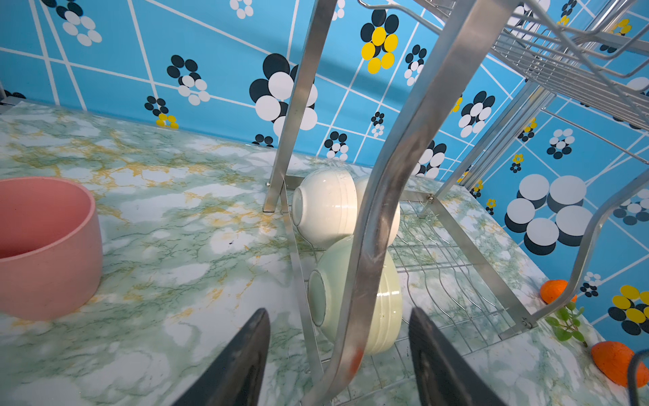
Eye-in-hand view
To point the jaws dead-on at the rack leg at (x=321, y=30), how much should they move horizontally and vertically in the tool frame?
Left: 1.5 centimeters, then up: 12.3 centimeters.
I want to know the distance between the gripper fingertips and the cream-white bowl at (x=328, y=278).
13.4 centimeters.
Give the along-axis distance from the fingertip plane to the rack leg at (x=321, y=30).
23.5 centimeters.
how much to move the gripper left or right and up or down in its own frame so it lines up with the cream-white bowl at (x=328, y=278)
Left: 0.7 centimeters, then down: 8.6 centimeters.
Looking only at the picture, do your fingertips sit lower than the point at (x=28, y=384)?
No.
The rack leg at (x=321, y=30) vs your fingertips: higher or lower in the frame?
Higher.
